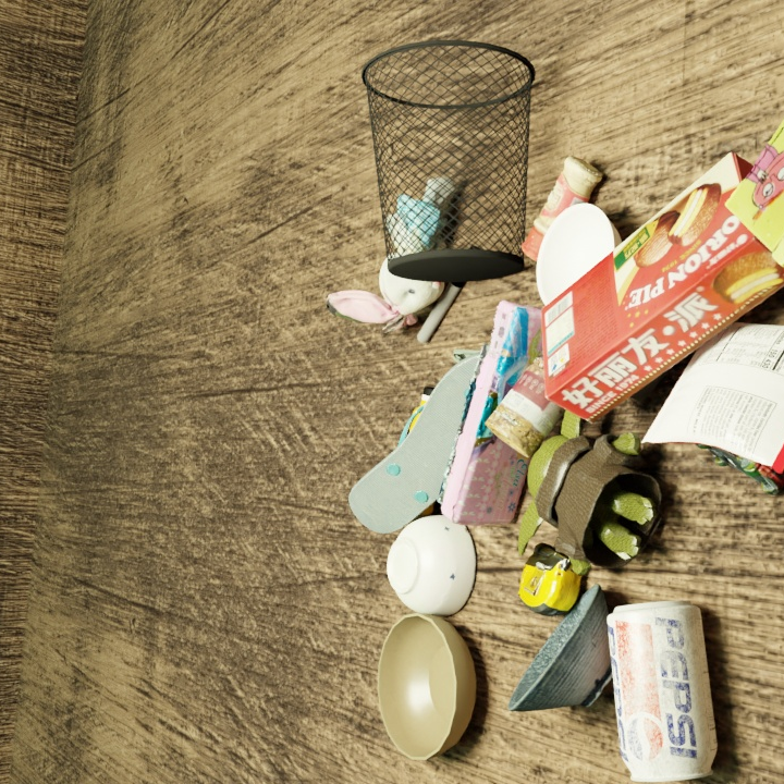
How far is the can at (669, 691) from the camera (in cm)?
81.9
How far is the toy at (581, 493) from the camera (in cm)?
90.8
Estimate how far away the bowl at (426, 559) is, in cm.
111.2
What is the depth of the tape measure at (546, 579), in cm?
96.5
